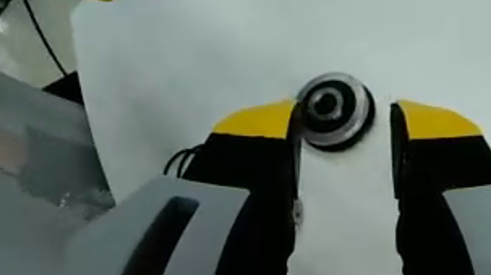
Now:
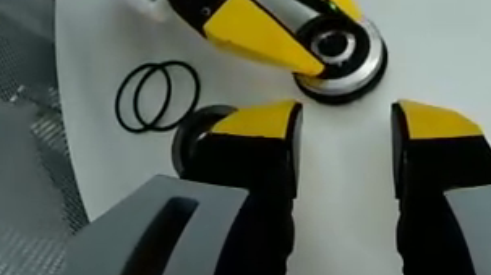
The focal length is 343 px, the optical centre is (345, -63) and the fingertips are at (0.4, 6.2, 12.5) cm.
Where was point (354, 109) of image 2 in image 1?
[352, 152]
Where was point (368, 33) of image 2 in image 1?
[355, 89]
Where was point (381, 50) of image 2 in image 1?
[368, 101]
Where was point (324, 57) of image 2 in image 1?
[320, 116]
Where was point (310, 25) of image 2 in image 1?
[305, 90]
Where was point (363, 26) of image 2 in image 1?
[347, 82]
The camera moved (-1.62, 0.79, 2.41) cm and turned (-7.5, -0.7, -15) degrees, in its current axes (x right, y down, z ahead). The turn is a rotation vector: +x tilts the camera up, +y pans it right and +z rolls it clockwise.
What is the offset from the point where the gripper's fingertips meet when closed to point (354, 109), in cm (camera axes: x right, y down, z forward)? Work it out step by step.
Match in image 1: (352, 152)
Lens distortion: too large to triangulate
Estimated depth ≈ 13.4 cm
Right of the camera ≈ 0.4 cm
Down from the camera ≈ 7.4 cm
From the fingertips = (right, down, depth) − fingertips = (0.4, 7.4, 13.4) − (0.4, 6.2, 12.5) = (0.0, 1.2, 0.9) cm
Between the fingers? maybe
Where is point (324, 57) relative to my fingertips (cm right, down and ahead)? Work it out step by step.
Match in image 1: (320, 116)
Lens distortion: too large to triangulate
Estimated depth ≈ 13.5 cm
Right of the camera ≈ -0.9 cm
Down from the camera ≈ 5.0 cm
From the fingertips = (right, down, depth) − fingertips = (-0.9, 5.0, 13.5) − (0.4, 6.2, 12.5) = (-1.3, -1.2, 1.0) cm
Between the fingers? maybe
